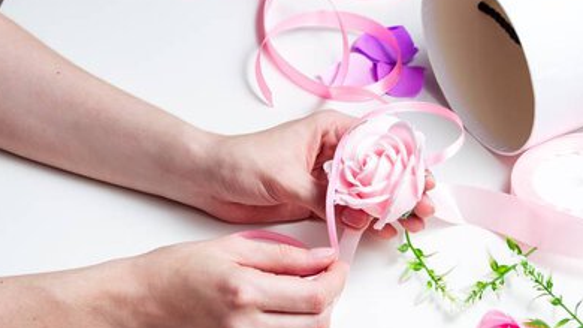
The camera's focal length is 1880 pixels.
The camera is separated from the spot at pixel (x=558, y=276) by 119.9 cm.
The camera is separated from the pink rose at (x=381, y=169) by 117.4 cm.
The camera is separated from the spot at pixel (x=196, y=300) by 115.8 cm.
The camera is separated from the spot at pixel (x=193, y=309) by 115.5 cm.
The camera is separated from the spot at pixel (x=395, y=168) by 117.2 cm.
